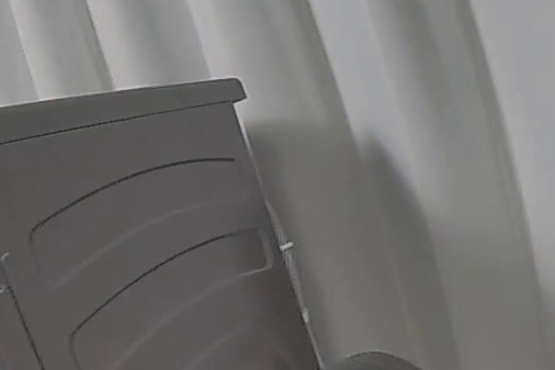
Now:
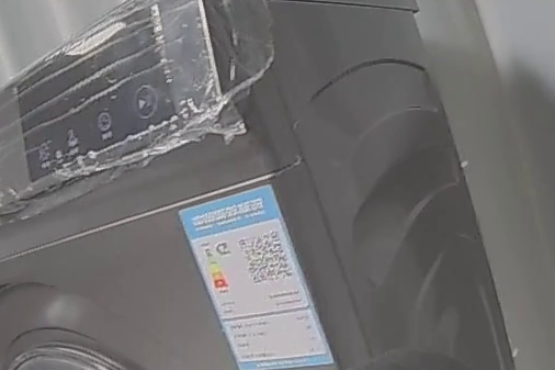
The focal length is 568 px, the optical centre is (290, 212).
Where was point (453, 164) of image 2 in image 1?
[265, 249]
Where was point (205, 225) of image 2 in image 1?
out of view
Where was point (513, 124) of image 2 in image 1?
[369, 196]
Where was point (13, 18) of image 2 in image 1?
out of view
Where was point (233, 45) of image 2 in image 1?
out of view
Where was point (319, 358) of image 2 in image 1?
out of view
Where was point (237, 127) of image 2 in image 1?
out of view
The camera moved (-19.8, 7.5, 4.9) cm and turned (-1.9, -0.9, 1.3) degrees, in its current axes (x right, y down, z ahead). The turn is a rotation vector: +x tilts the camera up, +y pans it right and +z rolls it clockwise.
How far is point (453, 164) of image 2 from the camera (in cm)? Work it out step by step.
In image 1: (265, 249)
Lens distortion: small
Corrected for the turn = (265, 249) rotated by (1.9, 0.9, -1.3) degrees = (275, 231)
Shift in x = 275 - 453 = -178 px
Pixels from centre = 275 - 290 = -15 px
Depth = (focal length · move right - pixels from centre · move ahead) / shift = (568 · (-19.8) - (-15) · 4.9) / (-178) = (-11246.4 - (-73.5)) / (-178) = -11172.9 / (-178) = 62.8 cm
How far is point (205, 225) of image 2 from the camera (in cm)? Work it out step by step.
In image 1: out of view, so can't triangulate
Depth by eye ≈ 33.6 cm
